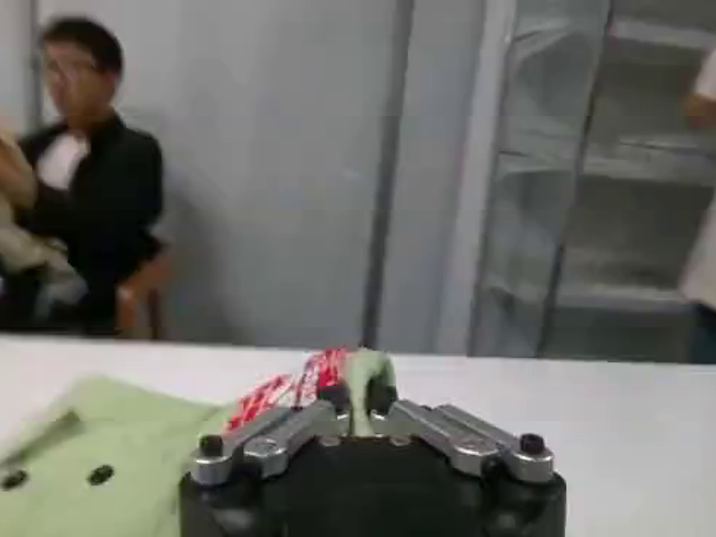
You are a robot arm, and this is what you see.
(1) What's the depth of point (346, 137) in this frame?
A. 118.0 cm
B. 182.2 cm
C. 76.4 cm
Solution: B
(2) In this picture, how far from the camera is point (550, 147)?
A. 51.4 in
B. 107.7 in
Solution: A
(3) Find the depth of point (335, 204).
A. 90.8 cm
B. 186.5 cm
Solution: B
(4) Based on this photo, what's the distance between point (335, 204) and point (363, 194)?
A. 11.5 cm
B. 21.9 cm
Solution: A
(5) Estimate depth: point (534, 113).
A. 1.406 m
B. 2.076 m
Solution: A
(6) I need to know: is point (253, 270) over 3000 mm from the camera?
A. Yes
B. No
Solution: B
